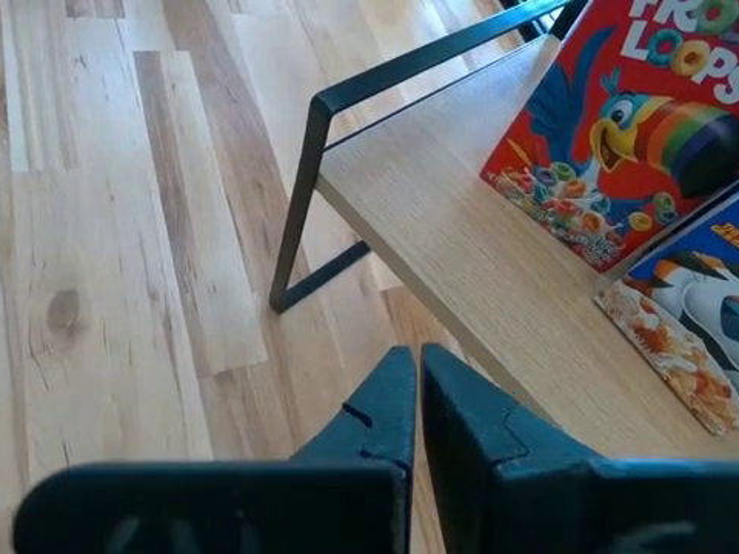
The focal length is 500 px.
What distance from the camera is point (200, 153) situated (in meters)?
0.38

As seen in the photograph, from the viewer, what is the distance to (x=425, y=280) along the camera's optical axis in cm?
19.8

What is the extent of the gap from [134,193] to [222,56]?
0.16m

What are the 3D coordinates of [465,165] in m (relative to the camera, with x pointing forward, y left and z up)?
(0.233, -0.045, 0.052)

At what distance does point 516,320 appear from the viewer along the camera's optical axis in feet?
0.66

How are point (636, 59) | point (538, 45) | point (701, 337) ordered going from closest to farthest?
point (636, 59)
point (701, 337)
point (538, 45)

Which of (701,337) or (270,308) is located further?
(270,308)

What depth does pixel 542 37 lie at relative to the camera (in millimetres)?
303

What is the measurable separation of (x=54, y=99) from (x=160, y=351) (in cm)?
21.4

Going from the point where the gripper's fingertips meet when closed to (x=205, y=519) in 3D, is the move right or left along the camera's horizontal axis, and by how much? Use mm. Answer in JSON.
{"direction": "left", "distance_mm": 23}

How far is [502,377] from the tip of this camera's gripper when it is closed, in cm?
9.3

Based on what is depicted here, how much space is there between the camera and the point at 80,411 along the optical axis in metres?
0.28

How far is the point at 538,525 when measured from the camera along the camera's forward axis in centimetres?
4.6

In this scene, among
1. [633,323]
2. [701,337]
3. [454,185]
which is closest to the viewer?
[701,337]

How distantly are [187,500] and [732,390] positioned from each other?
208mm

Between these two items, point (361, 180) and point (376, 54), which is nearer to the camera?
point (361, 180)

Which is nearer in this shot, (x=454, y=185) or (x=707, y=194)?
(x=707, y=194)

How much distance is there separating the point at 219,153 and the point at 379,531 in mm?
380

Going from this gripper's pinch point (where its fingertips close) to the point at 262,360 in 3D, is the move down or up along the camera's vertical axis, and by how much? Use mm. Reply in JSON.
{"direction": "down", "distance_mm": 34}

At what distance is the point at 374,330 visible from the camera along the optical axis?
1.136 ft

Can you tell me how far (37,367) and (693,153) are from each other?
0.33m

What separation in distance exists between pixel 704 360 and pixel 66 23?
48.7cm

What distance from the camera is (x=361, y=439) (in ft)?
0.21

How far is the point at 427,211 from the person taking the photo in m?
0.21

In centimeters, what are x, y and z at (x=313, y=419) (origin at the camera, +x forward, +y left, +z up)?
(30.7, 3.4, -8.7)

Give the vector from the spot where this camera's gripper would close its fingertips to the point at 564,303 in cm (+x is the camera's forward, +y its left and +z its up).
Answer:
(10.1, -7.1, 0.7)

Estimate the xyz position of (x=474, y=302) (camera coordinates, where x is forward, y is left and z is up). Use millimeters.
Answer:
(199, -42, -10)
